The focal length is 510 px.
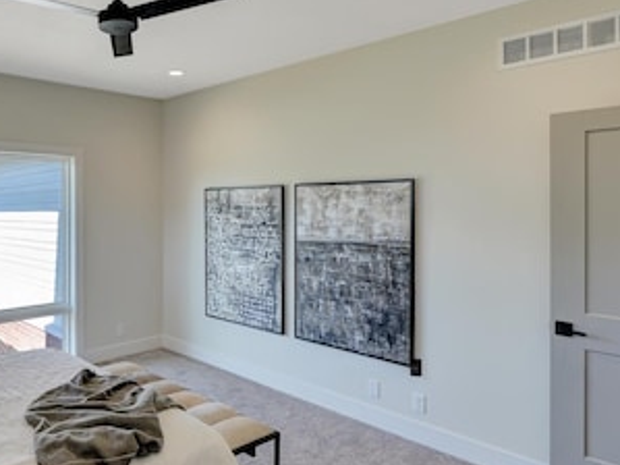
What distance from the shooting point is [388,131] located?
380 centimetres

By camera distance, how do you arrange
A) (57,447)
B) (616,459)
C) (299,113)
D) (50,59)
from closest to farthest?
(57,447), (616,459), (50,59), (299,113)

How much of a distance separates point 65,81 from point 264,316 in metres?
2.75

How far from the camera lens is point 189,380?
171 inches

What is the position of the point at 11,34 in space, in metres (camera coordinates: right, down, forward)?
(-1.96, -1.32, 2.96)

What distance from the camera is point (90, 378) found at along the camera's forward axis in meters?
2.22

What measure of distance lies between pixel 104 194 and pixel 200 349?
1810mm

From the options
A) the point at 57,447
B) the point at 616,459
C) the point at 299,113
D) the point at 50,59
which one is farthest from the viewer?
the point at 299,113

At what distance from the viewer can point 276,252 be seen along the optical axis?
4.34 meters

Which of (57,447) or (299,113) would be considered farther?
(299,113)

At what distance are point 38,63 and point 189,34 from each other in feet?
4.43

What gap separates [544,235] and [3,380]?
2.97m

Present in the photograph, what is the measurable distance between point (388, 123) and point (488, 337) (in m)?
1.51

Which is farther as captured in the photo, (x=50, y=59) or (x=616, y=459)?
(x=50, y=59)

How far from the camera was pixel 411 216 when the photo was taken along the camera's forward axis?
12.1 feet

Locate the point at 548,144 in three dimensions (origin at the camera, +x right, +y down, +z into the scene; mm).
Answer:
(1212, -482, 3240)

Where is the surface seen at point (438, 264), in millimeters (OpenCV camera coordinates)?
(746, 205, 3616)

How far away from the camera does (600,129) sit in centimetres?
298

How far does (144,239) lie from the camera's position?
5.05 m

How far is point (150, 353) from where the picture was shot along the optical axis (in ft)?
16.5

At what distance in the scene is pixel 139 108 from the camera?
4.96m

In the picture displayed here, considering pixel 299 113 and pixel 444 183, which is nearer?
pixel 444 183

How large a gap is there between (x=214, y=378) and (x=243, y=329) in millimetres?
510
